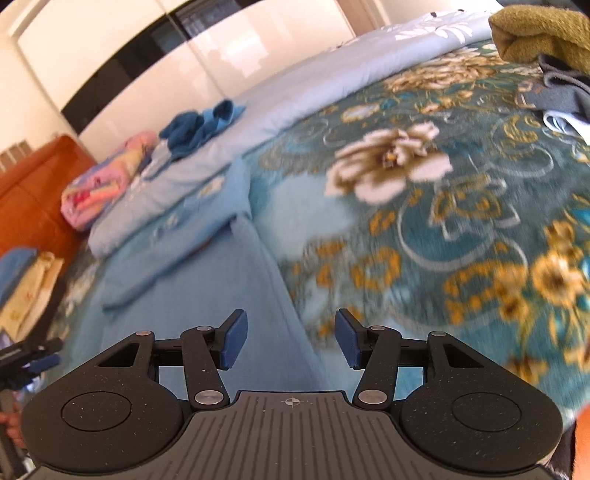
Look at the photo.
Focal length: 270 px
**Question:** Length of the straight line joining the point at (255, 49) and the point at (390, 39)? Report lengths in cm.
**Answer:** 124.2 centimeters

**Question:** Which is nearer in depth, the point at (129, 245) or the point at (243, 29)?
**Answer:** the point at (129, 245)

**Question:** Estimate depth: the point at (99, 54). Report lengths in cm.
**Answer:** 117.3 centimeters

